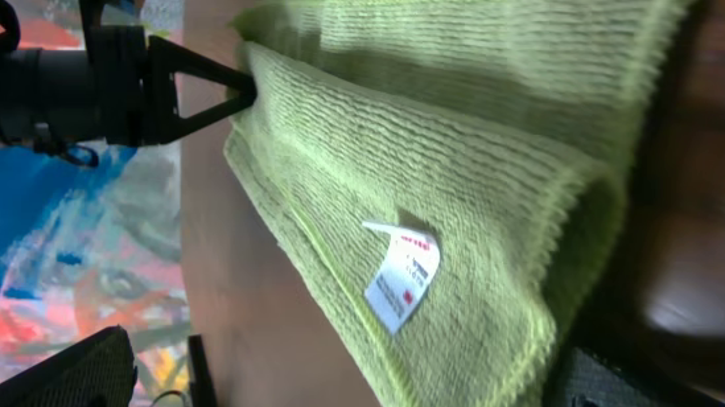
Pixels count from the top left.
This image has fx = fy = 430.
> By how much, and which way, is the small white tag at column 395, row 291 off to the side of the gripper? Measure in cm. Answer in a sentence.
Centering the tool tip on the small white tag at column 395, row 291 calls for a sideways translation of 1.9 centimetres right.
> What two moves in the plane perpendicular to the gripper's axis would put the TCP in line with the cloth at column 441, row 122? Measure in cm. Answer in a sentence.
Aligning the claw with the cloth at column 441, row 122 in the gripper's frame takes 2.7 centimetres right and 4.4 centimetres up.
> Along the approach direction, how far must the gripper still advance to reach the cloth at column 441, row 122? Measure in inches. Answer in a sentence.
The approach-axis offset between the TCP and the cloth at column 441, row 122 is 1.4 inches.
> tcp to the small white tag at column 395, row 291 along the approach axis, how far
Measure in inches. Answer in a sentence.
The forward offset of the small white tag at column 395, row 291 from the gripper's fingertips along the tool axis is 1.5 inches.
